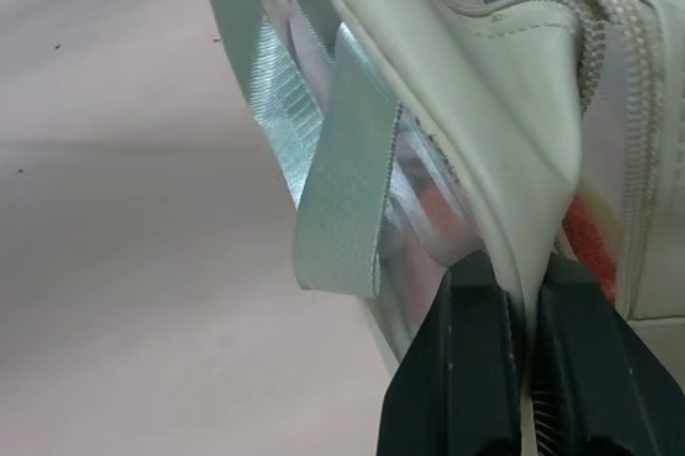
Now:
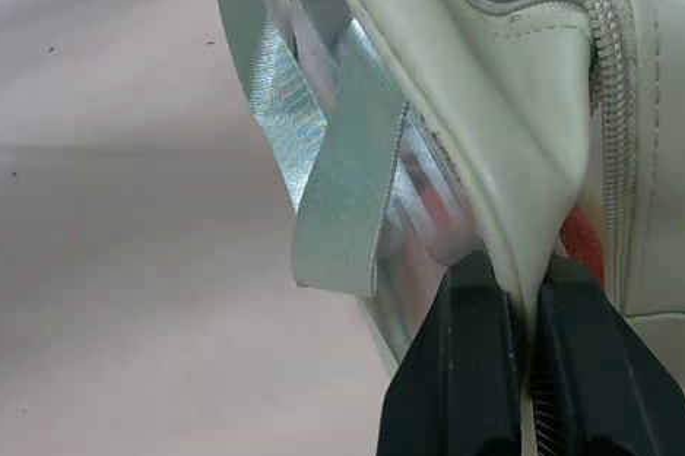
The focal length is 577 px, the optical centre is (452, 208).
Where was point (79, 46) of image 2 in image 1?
[82, 44]
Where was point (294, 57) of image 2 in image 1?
[292, 58]
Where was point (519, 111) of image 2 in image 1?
[513, 114]
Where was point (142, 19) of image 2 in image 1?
[145, 18]
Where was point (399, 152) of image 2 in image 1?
[395, 155]
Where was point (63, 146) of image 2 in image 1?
[66, 145]
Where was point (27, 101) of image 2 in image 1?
[30, 100]
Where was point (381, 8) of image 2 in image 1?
[374, 9]
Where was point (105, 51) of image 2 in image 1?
[108, 50]
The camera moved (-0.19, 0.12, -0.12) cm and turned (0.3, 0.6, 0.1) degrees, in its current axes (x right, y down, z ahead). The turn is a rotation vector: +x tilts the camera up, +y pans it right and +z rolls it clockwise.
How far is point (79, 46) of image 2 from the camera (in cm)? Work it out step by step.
Match in image 1: (82, 44)
Lens distortion: small
With the camera's turn undone = (82, 44) rotated by (-0.3, -0.6, -0.1) degrees = (74, 47)
Shift in x = 74 - 79 = -5 px, too small to triangulate
Depth by eye ≈ 33.2 cm
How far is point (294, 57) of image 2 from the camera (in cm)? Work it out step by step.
Match in image 1: (292, 58)
Lens distortion: small
With the camera's turn undone = (292, 58) rotated by (-0.3, -0.6, -0.1) degrees = (285, 61)
Shift in x = 285 - 294 = -9 px, too small to triangulate
Depth by eye ≈ 18.7 cm
